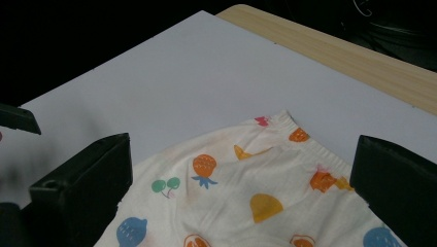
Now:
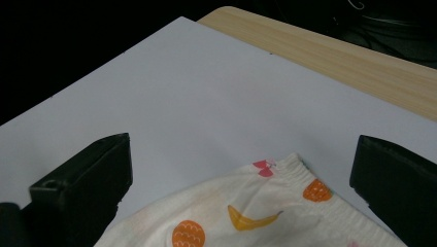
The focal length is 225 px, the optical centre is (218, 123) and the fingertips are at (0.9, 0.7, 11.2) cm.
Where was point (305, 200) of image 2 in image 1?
[290, 141]
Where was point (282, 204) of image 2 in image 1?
[273, 144]
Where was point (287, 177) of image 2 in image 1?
[278, 127]
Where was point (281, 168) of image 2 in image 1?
[275, 120]
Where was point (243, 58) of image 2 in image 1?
[252, 45]
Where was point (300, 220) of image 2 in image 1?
[284, 153]
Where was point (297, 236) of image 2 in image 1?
[281, 161]
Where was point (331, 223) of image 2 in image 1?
[306, 155]
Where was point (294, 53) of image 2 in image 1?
[294, 44]
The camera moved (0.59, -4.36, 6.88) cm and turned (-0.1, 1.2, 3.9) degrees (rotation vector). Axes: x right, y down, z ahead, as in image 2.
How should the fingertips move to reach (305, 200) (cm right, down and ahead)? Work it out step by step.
In image 1: (290, 141)
Lens distortion: small
With the camera's turn undone = (290, 141) rotated by (0.1, -1.2, -3.9) degrees = (286, 136)
Disparity in y = 136 - 200 = -64 px
Pixels from centre = 136 - 123 = 13 px
Depth = (focal length * move down - pixels from centre * move ahead) / disparity = (225 * (-4.36) - 13 * 6.88) / (-64) = (-981 - 89.44) / (-64) = -1070.44 / (-64) = 16.7 cm
Right of the camera = (x - centre x) * depth / focal length = (305 - 218) * 16.7 / 225 = 6.5 cm
Down from the camera = (y - centre y) * depth / focal length = (200 - 123) * 16.7 / 225 = 5.7 cm
Offset = (right, down, depth) - fingertips = (6.5, 5.7, 16.7) - (0.9, 0.7, 11.2) = (5.6, 5.0, 5.5) cm
Would closing now pinch that exact spot? no
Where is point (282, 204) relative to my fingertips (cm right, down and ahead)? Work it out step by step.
In image 1: (273, 144)
Lens distortion: small
With the camera's turn undone = (273, 144) rotated by (0.1, -1.2, -3.9) degrees = (269, 140)
Disparity in y = 140 - 204 = -64 px
Pixels from centre = 140 - 123 = 17 px
Depth = (focal length * move down - pixels from centre * move ahead) / disparity = (225 * (-4.36) - 17 * 6.88) / (-64) = (-981 - 116.96) / (-64) = -1097.96 / (-64) = 17.2 cm
Right of the camera = (x - centre x) * depth / focal length = (282 - 218) * 17.2 / 225 = 4.9 cm
Down from the camera = (y - centre y) * depth / focal length = (204 - 123) * 17.2 / 225 = 6.2 cm
Offset = (right, down, depth) - fingertips = (4.9, 6.2, 17.2) - (0.9, 0.7, 11.2) = (4.0, 5.5, 6.0) cm
Would closing now pinch that exact spot? no
